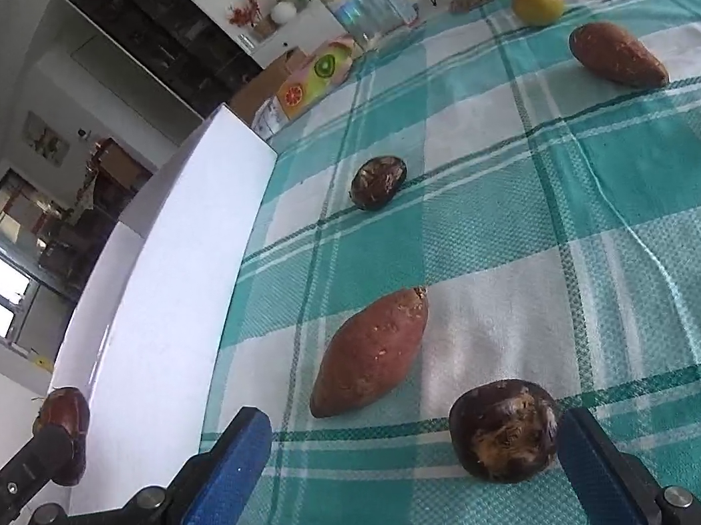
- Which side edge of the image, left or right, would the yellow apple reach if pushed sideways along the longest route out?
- Left
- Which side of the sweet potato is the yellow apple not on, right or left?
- Left
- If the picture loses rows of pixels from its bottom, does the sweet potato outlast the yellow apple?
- No
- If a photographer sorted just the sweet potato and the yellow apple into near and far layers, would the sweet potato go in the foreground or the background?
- The foreground
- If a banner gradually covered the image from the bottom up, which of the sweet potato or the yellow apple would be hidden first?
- The sweet potato
